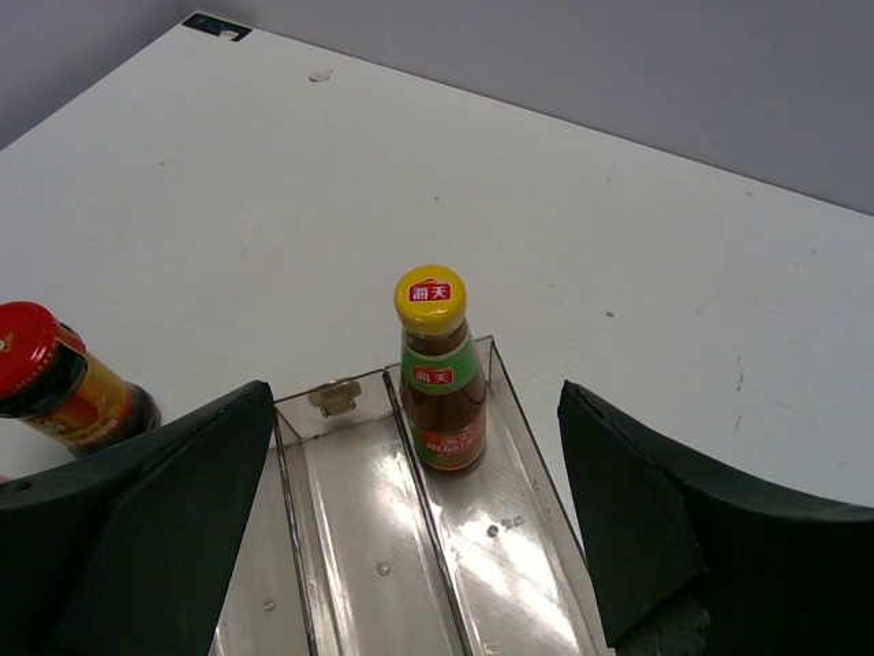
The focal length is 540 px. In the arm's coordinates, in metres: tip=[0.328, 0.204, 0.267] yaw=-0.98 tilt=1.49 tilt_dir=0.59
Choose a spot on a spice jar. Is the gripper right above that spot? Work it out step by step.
Spice jar: at (56, 388)
Spot straight below the gripper: (454, 573)
Gap right in the picture ~ -0.238 m
Gap up in the picture ~ 0.085 m
Picture right, in the arm's axes = (cos(yaw), sin(yaw)) = (cos(-0.98), sin(-0.98)) = (0.557, -0.830)
Picture up, in the arm's axes = (-sin(yaw), cos(yaw)) = (0.830, 0.557)
Move = gap right * picture right + gap up * picture up = -0.238 * (0.557, -0.830) + 0.085 * (0.830, 0.557) = (-0.062, 0.245) m
Goal = tip + move = (0.328, 0.204) + (-0.062, 0.245) = (0.266, 0.449) m
Distance to move = sqrt((-0.062)**2 + 0.245**2) = 0.253 m
Lined up (within 0.02 m)? 0.253 >= 0.02, so no
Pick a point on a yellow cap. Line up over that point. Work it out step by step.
Yellow cap: at (429, 294)
Spot straight below the gripper: (454, 573)
Gap right in the picture ~ -0.001 m
Gap up in the picture ~ 0.081 m
Picture right, in the arm's axes = (cos(yaw), sin(yaw)) = (cos(-0.98), sin(-0.98)) = (0.557, -0.830)
Picture up, in the arm's axes = (-sin(yaw), cos(yaw)) = (0.830, 0.557)
Move = gap right * picture right + gap up * picture up = -0.001 * (0.557, -0.830) + 0.081 * (0.830, 0.557) = (0.067, 0.046) m
Goal = tip + move = (0.328, 0.204) + (0.067, 0.046) = (0.395, 0.250) m
Distance to move = sqrt(0.067**2 + 0.046**2) = 0.081 m
Lined up before moving (within 0.02 m)? 0.081 >= 0.02, so no
